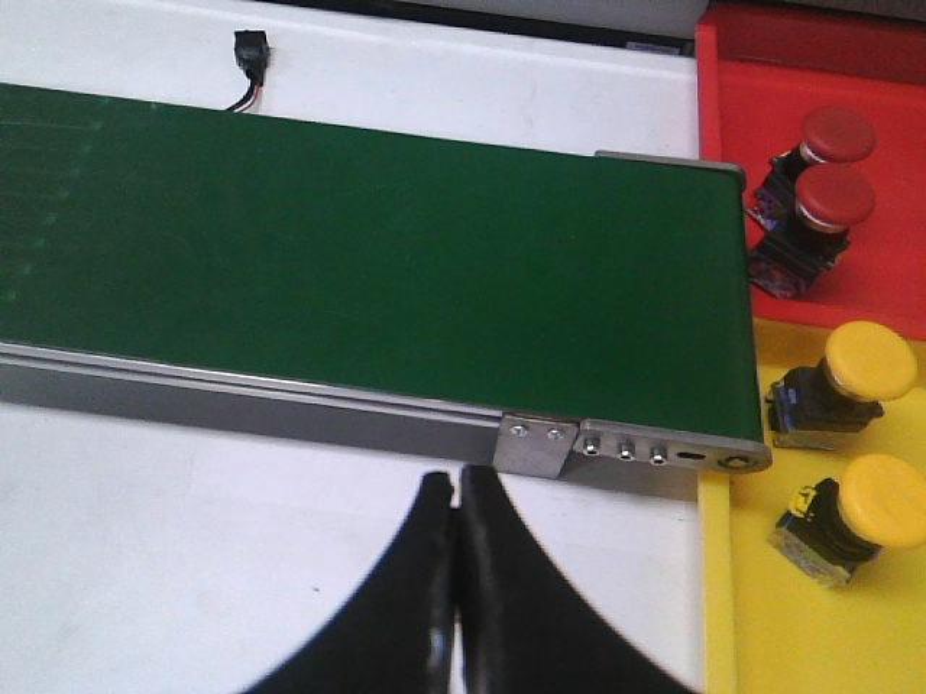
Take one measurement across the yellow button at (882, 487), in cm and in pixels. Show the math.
Real span ≈ 3.6 cm
Edge pixels: (882, 454), (882, 545)
Span in the image = 545 - 454 = 91 px
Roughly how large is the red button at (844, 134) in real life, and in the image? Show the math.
Real span ≈ 3.7 cm
Edge pixels: (802, 134), (874, 134)
Span in the image = 874 - 802 = 72 px
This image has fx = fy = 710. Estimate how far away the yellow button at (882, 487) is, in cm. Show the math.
Distance from the camera = focal length · real span / span in the image = 710 · 3.6 / 91 = 28.1 cm
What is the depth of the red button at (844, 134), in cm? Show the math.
Distance from the camera = focal length · real span / span in the image = 710 · 3.7 / 72 = 36.5 cm
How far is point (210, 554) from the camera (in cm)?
33.8
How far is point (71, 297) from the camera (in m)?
0.322
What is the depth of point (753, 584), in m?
0.336
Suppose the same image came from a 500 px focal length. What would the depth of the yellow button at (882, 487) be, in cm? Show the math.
Distance from the camera = focal length · real span / span in the image = 500 · 3.6 / 91 = 19.8 cm
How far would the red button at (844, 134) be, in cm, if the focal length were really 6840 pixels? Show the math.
Distance from the camera = focal length · real span / span in the image = 6840 · 3.7 / 72 = 351.5 cm
